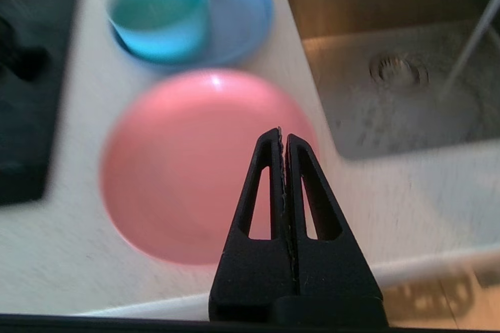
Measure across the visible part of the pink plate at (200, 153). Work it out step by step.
True span: about 20.5 cm
Edge pixels: (125, 239), (265, 81)
Span in pixels = sqrt((265 - 125)^2 + (239 - 81)^2) = 211 px
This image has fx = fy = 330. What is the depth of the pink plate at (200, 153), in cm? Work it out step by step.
Distance = focal length * true span / span in pixels = 330 * 20.5 / 211 = 32.1 cm
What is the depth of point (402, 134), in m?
0.606
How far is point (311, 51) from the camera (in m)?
0.707
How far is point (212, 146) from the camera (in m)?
0.337
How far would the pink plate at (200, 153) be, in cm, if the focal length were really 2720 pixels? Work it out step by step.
Distance = focal length * true span / span in pixels = 2720 * 20.5 / 211 = 264.3 cm
